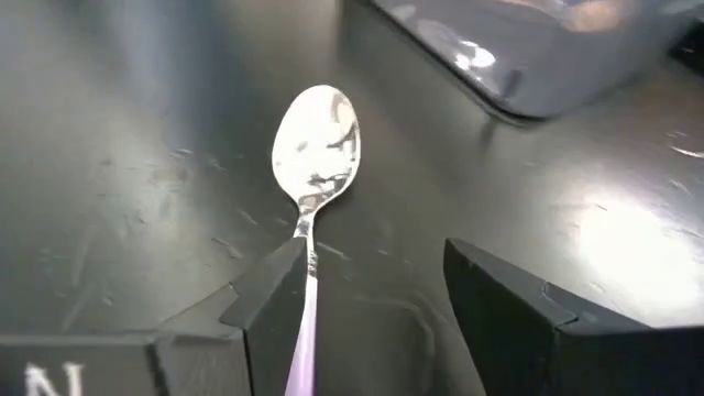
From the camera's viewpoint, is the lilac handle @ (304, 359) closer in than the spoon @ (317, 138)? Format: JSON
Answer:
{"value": true}
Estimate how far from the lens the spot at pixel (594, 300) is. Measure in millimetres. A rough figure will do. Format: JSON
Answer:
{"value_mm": 123}
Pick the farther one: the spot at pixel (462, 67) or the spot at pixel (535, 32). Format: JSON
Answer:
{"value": "spot at pixel (462, 67)"}
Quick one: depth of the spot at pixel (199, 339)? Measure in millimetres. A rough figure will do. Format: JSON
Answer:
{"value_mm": 45}
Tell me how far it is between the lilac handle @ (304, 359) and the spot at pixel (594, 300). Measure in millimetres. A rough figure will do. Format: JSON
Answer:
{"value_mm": 101}
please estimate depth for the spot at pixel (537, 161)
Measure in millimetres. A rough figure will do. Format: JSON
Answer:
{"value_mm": 159}
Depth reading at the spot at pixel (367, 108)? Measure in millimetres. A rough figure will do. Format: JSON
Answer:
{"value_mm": 170}
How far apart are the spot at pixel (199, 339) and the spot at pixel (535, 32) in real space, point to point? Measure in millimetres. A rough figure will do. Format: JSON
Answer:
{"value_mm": 166}
